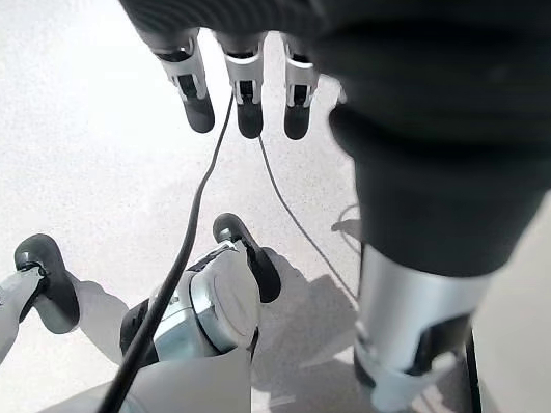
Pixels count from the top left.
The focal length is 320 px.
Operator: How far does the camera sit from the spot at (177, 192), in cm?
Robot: Somewhere near 62.6 centimeters.
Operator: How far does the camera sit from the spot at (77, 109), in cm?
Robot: Somewhere near 61.4 centimeters.
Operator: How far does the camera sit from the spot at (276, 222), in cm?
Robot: Somewhere near 63.6 centimeters.
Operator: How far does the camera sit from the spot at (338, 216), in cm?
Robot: Somewhere near 63.1 centimeters.
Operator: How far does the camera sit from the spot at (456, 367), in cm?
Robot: Somewhere near 63.4 centimeters.
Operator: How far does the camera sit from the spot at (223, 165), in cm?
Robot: Somewhere near 62.8 centimeters.
